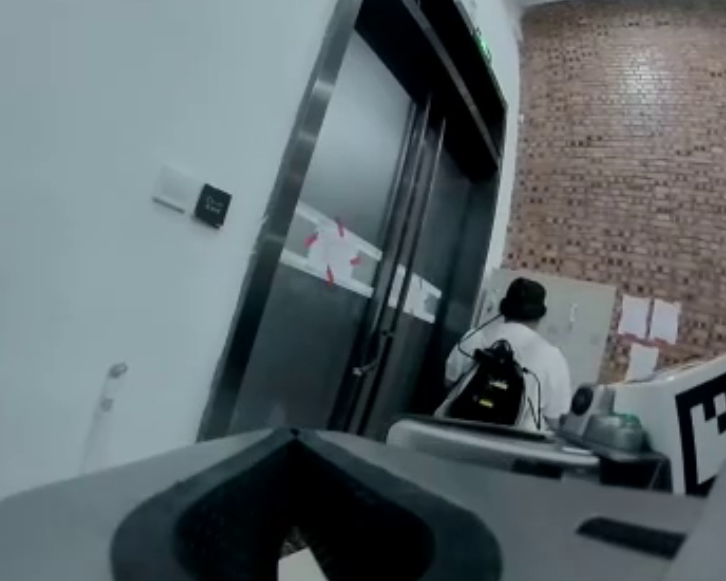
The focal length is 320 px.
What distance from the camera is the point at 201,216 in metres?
0.662

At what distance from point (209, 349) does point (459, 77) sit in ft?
6.336

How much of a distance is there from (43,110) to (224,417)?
82.8 cm

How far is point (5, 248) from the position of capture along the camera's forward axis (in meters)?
0.338

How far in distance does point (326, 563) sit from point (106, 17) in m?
0.860

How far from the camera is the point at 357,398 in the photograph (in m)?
1.618

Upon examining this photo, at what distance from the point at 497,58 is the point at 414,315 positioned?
2.485 m

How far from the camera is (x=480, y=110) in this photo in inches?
97.03

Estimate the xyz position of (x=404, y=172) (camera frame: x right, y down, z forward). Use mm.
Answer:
(232, -625, 1666)

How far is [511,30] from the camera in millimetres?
3031

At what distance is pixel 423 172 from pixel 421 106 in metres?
0.373

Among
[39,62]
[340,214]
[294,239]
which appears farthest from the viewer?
[340,214]

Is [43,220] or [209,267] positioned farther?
[209,267]

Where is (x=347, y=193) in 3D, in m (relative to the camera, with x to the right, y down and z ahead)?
(-0.059, -0.415, 1.335)

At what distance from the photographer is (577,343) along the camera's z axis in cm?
217.7

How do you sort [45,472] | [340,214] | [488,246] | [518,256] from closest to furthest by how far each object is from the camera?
[45,472], [340,214], [488,246], [518,256]

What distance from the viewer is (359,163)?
4.514ft

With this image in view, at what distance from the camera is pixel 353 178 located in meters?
1.358

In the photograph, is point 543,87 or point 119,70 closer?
point 119,70

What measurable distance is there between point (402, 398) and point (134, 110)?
2.115 m

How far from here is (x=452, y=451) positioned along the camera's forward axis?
136 mm

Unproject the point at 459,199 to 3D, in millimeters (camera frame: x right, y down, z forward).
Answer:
(731, -671, 2373)

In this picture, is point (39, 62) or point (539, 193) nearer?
point (39, 62)
